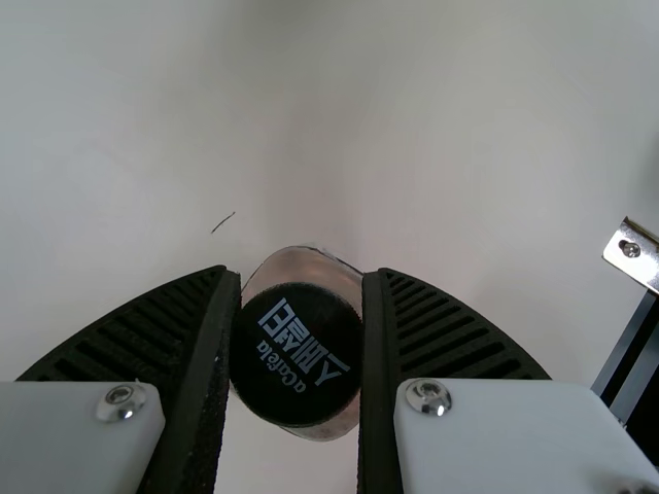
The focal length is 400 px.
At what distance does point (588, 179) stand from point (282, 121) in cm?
23.9

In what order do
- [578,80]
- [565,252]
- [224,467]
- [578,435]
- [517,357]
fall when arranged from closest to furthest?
[578,435]
[517,357]
[224,467]
[565,252]
[578,80]

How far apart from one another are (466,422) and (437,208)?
0.248m

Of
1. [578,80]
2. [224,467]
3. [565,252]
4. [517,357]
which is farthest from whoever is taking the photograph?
[578,80]

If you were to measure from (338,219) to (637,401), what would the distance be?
0.248 metres

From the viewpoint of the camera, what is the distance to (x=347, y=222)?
295mm

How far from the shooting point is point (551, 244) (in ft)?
0.974

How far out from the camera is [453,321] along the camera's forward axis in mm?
95

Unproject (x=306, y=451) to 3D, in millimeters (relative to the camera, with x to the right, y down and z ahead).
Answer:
(-15, 141, 267)

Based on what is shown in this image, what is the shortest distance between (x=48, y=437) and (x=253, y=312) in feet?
0.179

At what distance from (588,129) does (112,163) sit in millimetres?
368

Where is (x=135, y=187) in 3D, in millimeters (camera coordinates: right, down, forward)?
(-143, -39, 295)

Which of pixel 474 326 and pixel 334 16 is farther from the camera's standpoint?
pixel 334 16

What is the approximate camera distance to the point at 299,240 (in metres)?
0.292

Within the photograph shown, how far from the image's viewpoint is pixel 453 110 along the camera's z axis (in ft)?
1.027

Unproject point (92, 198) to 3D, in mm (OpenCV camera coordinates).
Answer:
(-175, -31, 293)

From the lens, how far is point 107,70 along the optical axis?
0.311 m

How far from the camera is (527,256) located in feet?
0.967

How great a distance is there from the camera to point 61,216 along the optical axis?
290 mm

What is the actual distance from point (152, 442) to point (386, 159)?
267 mm

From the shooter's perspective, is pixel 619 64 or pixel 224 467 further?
pixel 619 64

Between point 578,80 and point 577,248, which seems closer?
point 577,248

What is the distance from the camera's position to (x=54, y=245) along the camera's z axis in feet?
0.940
